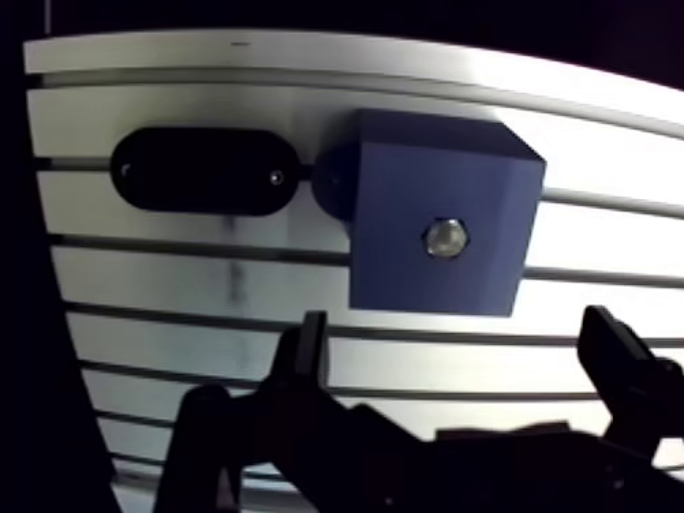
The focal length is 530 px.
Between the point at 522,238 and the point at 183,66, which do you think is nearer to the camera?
the point at 522,238

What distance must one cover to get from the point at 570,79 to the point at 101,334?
0.328 metres

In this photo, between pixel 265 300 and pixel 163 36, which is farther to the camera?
pixel 265 300

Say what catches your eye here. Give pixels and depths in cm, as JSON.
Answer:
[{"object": "black oval holder", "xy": [198, 168], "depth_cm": 25.9}, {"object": "blue block", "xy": [395, 164], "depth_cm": 19.7}, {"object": "slotted table", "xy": [198, 287], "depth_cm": 30.7}]

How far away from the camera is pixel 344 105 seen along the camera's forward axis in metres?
0.256

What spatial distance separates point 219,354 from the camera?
331mm

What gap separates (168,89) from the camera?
0.830 ft

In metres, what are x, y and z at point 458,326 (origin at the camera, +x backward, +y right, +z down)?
(-0.316, 0.071, 0.043)

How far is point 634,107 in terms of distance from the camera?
0.247 meters

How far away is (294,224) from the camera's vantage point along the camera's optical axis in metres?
0.287

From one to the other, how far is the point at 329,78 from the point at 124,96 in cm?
11.0

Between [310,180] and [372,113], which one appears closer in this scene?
[372,113]

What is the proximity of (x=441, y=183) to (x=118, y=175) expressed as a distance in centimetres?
16.9

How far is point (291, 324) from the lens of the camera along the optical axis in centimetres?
32.3

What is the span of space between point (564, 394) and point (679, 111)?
213 millimetres

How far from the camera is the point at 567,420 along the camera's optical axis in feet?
1.168

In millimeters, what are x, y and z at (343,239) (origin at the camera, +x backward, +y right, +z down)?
(-291, 1, -9)

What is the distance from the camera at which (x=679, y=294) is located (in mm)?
302
